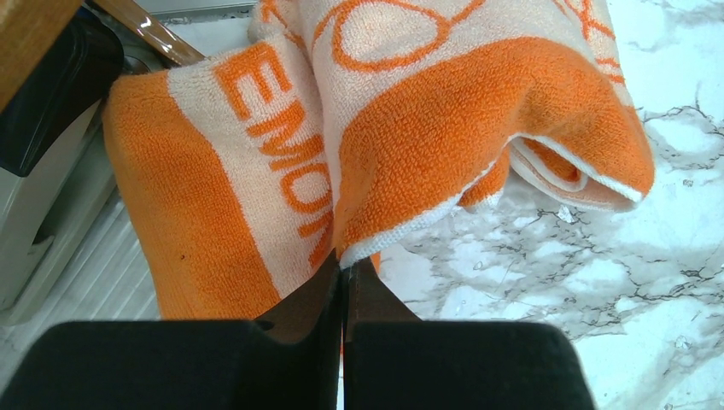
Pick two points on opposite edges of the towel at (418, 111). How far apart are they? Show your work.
Real span ≈ 25.3 cm
Edges: (123, 197), (616, 55)
Apparent span = √((616 − 123)² + (197 − 55)²) = 513 px
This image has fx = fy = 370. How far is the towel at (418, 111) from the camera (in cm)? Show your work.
Distance = focal length × real span / apparent span = 370 × 25.3 / 513 = 18.2 cm
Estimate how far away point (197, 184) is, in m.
0.162
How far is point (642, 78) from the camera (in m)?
0.240
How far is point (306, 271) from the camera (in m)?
0.176
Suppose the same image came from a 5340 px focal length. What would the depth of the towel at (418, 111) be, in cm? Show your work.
Distance = focal length × real span / apparent span = 5340 × 25.3 / 513 = 263.4 cm
